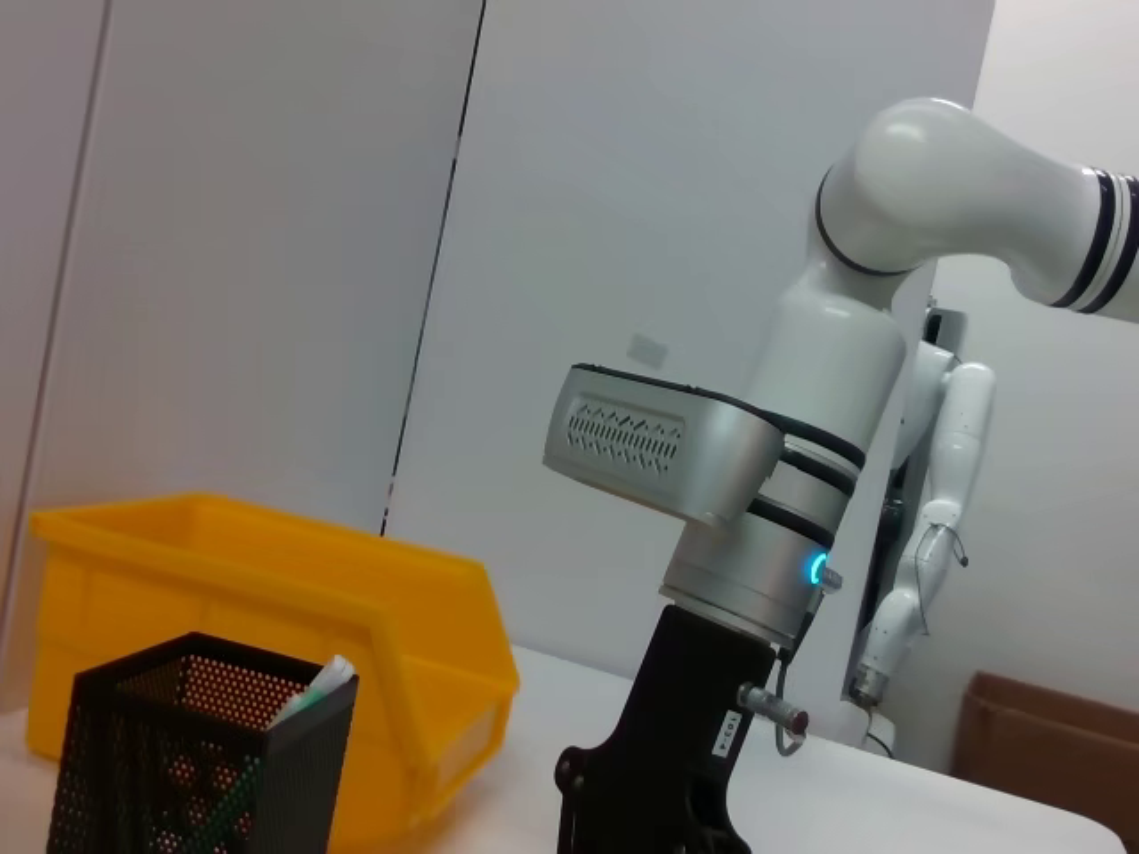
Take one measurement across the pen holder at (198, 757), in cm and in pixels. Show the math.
Actual size ≈ 9.5 cm
Edge pixels: (63, 743), (347, 743)
Apparent size = 347 − 63 = 284 px
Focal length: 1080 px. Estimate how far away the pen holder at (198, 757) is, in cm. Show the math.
Distance = focal length × actual size ÷ apparent size = 1080 × 9.5 ÷ 284 = 36.1 cm
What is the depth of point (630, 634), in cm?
87.9
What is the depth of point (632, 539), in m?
0.877
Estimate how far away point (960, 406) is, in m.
2.241
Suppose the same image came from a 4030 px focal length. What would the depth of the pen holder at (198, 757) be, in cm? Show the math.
Distance = focal length × actual size ÷ apparent size = 4030 × 9.5 ÷ 284 = 134.8 cm
